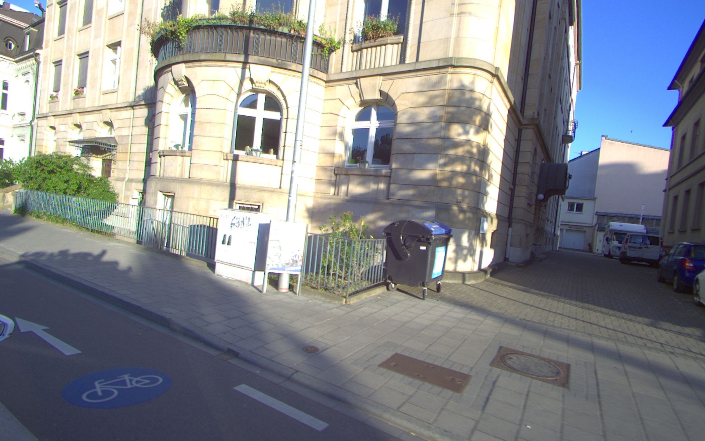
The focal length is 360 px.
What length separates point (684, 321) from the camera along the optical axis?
7.44 m

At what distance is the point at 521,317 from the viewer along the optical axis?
647 centimetres

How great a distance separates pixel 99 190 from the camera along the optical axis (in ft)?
50.4

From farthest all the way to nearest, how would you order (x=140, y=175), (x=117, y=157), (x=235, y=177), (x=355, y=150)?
(x=117, y=157)
(x=140, y=175)
(x=355, y=150)
(x=235, y=177)

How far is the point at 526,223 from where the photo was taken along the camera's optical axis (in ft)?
45.6

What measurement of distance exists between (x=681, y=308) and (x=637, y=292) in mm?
1766

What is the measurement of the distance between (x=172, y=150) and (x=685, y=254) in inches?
637

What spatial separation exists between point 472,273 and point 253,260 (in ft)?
18.0

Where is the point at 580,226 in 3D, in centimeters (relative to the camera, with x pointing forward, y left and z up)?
(4682, -2929, 52)

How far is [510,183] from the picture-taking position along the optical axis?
13.1 meters

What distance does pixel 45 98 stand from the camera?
2322cm

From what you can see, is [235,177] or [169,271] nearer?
[169,271]

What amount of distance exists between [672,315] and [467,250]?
4.37 m

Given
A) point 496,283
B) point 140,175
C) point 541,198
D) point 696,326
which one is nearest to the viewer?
point 696,326

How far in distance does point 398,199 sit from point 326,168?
2661mm

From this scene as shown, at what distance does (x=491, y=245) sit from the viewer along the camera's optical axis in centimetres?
1165

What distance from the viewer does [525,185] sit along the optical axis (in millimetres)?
13126

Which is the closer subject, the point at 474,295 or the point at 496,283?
the point at 474,295

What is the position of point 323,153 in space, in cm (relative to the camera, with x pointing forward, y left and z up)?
(1121, 94, 228)

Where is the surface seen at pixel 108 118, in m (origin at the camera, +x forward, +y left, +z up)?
(18.58, 12.57, 5.49)

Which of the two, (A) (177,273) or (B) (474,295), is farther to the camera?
(B) (474,295)

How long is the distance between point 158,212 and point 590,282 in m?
13.7

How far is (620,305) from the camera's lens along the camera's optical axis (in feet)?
27.0
